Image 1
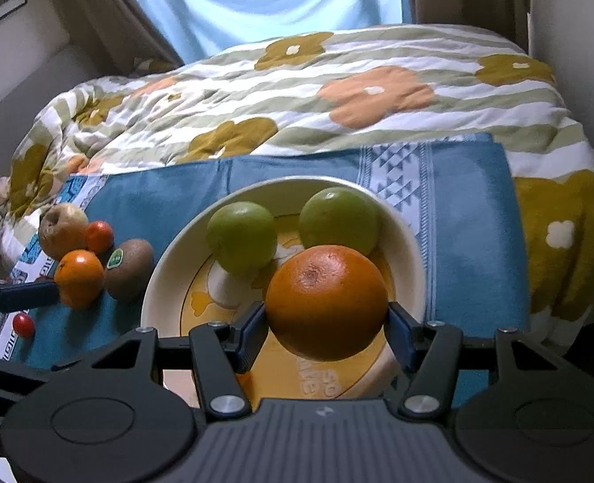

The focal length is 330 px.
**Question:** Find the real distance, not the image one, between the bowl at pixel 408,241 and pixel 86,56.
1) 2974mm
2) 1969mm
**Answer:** 2

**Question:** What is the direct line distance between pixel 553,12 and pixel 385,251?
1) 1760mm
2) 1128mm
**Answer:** 2

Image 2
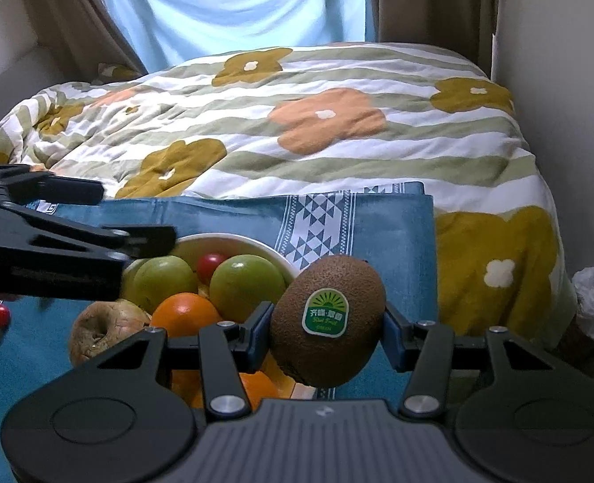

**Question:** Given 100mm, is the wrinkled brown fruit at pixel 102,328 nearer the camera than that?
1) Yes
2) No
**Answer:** 2

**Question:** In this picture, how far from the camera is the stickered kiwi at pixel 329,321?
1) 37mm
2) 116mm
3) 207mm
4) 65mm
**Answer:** 2

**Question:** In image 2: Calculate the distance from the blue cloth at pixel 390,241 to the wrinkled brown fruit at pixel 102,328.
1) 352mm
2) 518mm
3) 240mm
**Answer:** 3

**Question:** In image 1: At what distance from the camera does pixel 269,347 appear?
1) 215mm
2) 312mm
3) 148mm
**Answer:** 1

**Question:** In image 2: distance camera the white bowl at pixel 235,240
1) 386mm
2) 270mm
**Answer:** 2

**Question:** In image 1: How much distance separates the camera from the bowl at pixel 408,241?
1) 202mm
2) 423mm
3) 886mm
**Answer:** 1

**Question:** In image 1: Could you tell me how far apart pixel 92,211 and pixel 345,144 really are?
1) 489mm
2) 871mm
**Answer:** 1

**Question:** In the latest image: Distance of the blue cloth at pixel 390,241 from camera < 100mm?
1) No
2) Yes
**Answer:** 1

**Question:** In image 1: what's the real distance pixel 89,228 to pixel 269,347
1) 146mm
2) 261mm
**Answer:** 2

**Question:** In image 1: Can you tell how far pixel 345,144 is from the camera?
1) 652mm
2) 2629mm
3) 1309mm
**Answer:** 1

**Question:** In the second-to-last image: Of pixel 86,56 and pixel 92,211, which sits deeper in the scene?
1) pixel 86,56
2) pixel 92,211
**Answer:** 1

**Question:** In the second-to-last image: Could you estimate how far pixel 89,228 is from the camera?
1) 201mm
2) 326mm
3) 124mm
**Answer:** 2

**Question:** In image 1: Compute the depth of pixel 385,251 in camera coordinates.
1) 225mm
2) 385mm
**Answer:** 1

